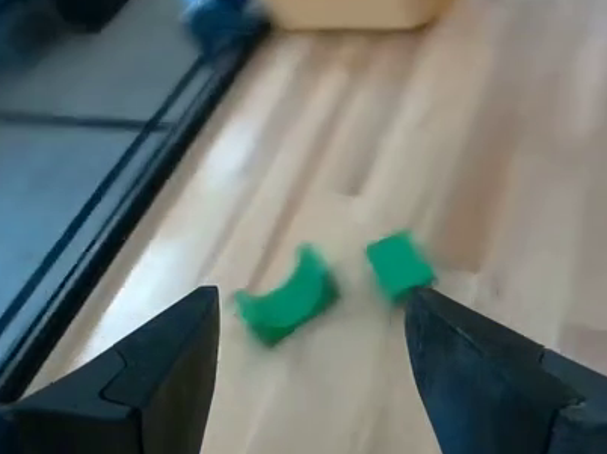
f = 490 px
Query: Say whether the green block seen at (399, 264) is left of the gripper.
a) No
b) Yes
Result: a)
Query: What's the remaining forward stroke to the green block seen at (399, 264)?
a) 16.1 cm
b) 31.9 cm
Result: a)
